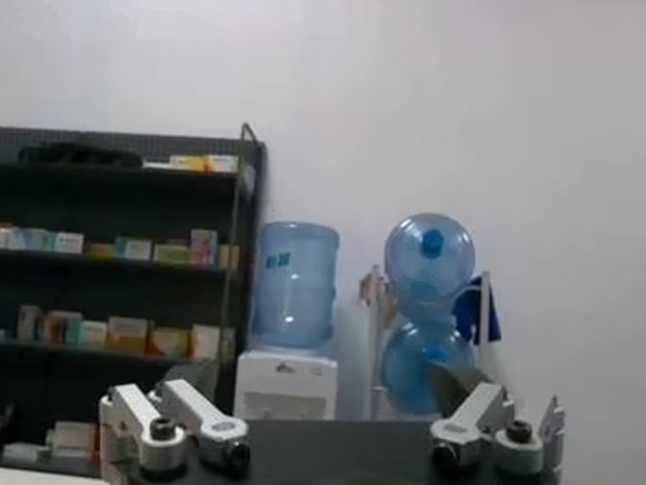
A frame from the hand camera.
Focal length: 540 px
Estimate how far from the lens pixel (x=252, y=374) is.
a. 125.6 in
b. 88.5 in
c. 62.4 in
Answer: c
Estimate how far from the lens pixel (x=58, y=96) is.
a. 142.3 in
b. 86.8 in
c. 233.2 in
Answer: b
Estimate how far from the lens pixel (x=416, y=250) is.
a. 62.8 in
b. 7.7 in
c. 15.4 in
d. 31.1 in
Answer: a
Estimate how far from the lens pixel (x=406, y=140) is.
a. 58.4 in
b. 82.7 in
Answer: b
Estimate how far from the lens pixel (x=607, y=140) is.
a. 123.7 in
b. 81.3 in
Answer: b
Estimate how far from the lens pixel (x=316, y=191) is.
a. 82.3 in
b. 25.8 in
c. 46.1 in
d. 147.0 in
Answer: a
